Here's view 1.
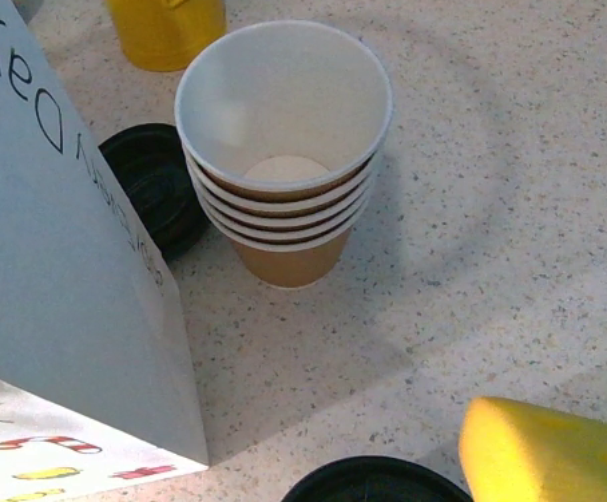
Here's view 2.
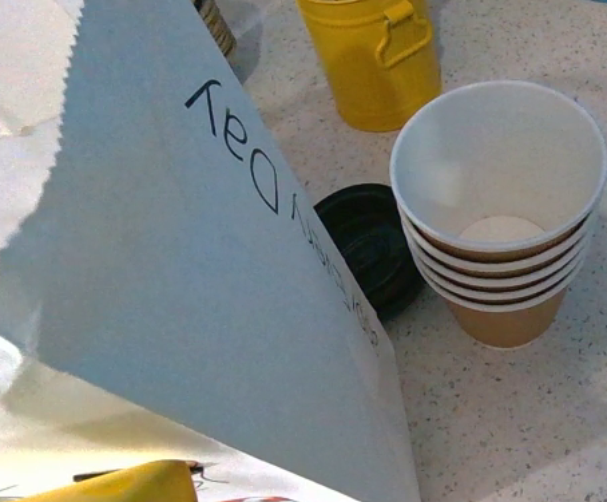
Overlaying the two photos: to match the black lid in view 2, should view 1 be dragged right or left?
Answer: right
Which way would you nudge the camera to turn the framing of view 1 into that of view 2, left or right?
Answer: left
